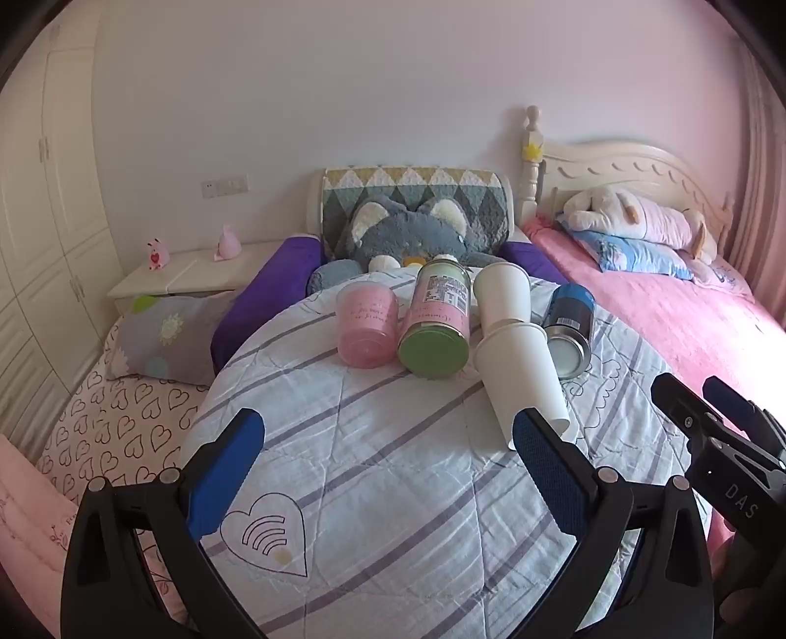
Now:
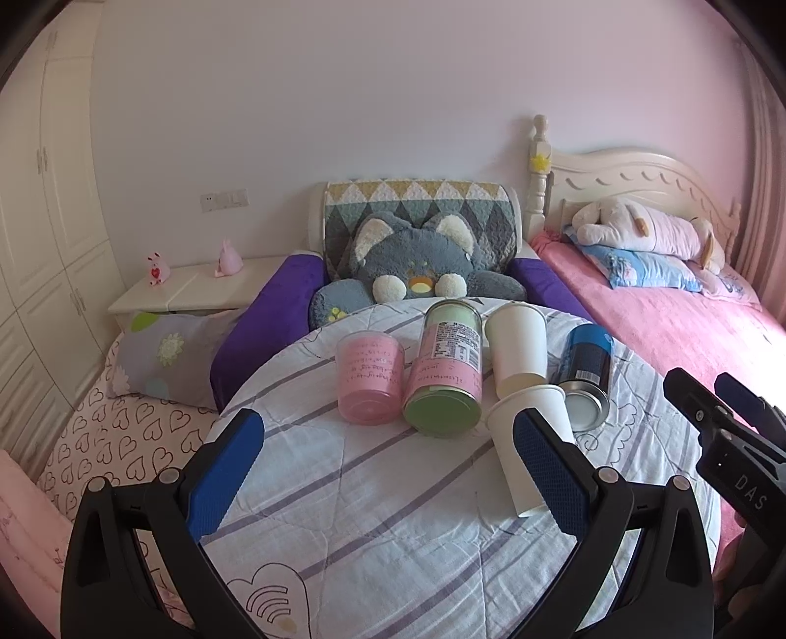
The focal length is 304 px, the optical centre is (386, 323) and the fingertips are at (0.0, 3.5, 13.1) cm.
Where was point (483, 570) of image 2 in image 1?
[476, 499]
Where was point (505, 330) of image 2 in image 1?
[491, 283]
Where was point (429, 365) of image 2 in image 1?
[421, 307]
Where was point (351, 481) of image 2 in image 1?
[349, 415]
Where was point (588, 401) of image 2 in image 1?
[570, 345]
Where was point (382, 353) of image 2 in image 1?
[379, 299]
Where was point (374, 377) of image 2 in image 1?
[370, 318]
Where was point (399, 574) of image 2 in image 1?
[394, 501]
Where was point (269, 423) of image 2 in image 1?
[272, 370]
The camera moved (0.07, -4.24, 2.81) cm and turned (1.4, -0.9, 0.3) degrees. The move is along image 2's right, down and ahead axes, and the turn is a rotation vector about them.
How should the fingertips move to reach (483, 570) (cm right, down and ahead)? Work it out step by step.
Same point in image 1: (476, 499)
Lens distortion: too large to triangulate
Estimated depth ~ 15.0 cm
Right of the camera ~ 6.7 cm
Down from the camera ~ 17.1 cm
Offset = (right, down, depth) - fingertips = (6.7, 17.1, 15.0) - (0.0, 3.5, 13.1) = (6.7, 13.6, 1.9) cm
Between the fingers? no
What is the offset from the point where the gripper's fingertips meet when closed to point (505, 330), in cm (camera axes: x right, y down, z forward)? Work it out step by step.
Same point in image 1: (491, 283)
Lens distortion: small
With the camera's turn undone = (491, 283) rotated by (-1.4, 0.9, -0.3) degrees = (496, 290)
Disparity in y = 290 - 330 = -40 px
Pixels from centre = 290 - 323 = -33 px
Depth = (focal length * move down - pixels from centre * move ahead) / disparity = (304 * (-4.24) - (-33) * 2.81) / (-40) = (-1288.96 - (-92.73)) / (-40) = -1196.23 / (-40) = 29.9 cm
Right of the camera ~ 12.5 cm
Down from the camera ~ 0.6 cm
Offset = (right, down, depth) - fingertips = (12.5, 0.6, 29.9) - (0.0, 3.5, 13.1) = (12.5, -2.9, 16.8) cm
Between the fingers? no
